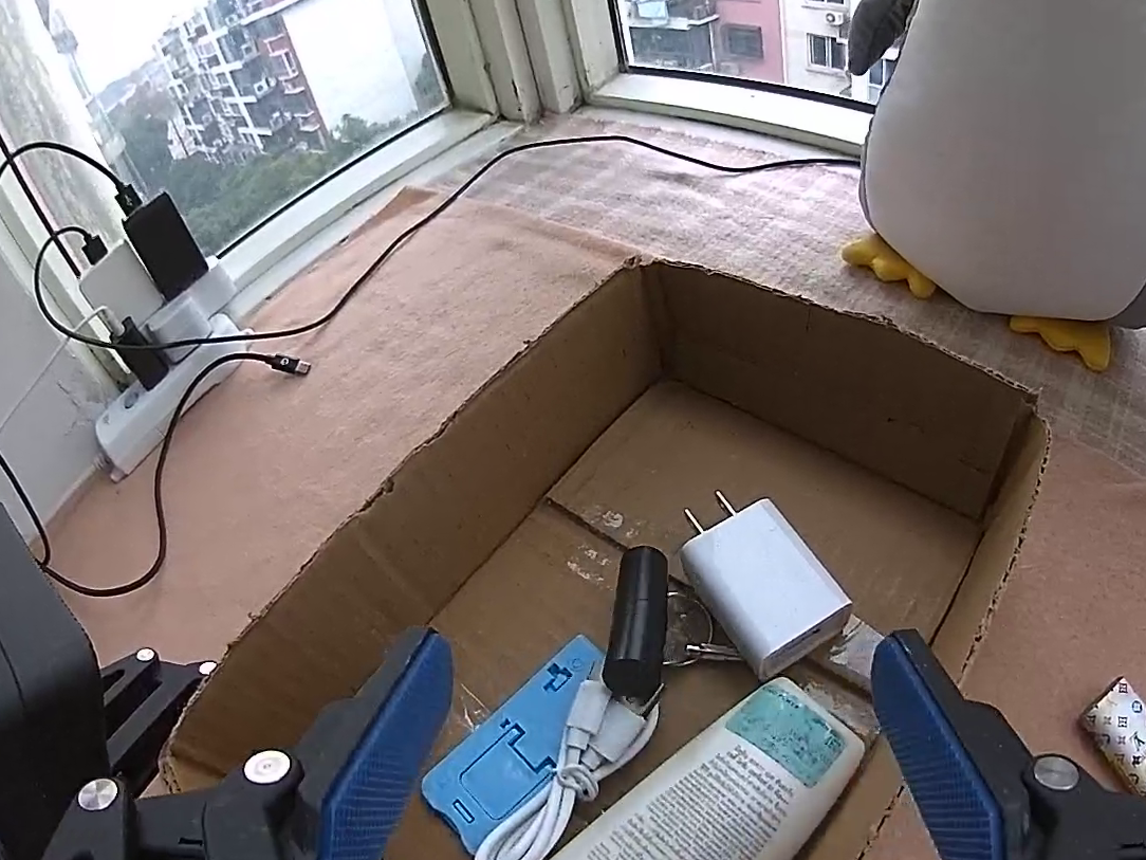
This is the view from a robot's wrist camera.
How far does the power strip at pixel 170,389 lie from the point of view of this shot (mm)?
About 327 mm
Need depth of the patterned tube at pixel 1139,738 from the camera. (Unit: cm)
About 15.7 cm
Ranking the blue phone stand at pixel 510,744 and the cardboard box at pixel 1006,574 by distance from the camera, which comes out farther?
The blue phone stand
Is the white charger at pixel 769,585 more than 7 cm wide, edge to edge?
No
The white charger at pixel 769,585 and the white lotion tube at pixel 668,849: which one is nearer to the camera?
The white lotion tube
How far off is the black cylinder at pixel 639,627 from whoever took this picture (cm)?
About 18.5 cm
